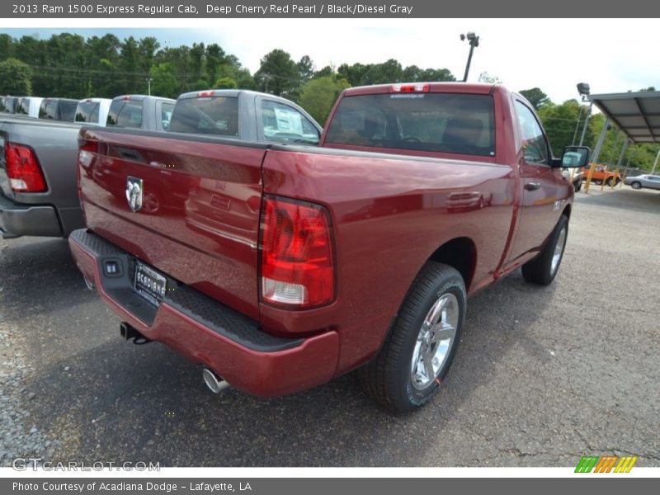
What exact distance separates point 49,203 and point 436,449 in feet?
11.9

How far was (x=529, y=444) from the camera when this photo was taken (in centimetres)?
211

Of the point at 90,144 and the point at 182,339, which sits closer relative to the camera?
the point at 182,339

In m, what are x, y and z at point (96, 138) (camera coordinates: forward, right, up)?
(2.21, -1.33, 0.62)

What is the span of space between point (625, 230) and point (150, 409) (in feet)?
34.9

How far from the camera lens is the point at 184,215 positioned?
170cm

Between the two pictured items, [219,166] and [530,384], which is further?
[530,384]

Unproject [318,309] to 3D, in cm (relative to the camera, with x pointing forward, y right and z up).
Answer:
(145, -4, -23)

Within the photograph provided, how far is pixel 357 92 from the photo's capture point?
352 centimetres

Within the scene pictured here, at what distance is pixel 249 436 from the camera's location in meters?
2.04

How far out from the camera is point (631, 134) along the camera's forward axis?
28219 millimetres

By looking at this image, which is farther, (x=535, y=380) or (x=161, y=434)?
(x=535, y=380)

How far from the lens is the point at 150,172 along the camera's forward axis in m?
1.83

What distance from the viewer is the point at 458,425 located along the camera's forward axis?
7.27 ft

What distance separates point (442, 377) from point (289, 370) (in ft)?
4.52

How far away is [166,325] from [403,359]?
3.75 ft

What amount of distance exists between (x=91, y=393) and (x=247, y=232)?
1.66m

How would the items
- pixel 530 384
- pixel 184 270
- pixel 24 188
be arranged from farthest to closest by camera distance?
pixel 24 188 → pixel 530 384 → pixel 184 270

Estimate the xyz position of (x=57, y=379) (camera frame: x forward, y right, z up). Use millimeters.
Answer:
(2385, -1681, -817)

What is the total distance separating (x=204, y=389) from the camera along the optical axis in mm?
2373

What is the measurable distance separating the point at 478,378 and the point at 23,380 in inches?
115

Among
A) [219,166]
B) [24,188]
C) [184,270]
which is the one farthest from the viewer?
[24,188]

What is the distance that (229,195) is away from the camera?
1.47 meters
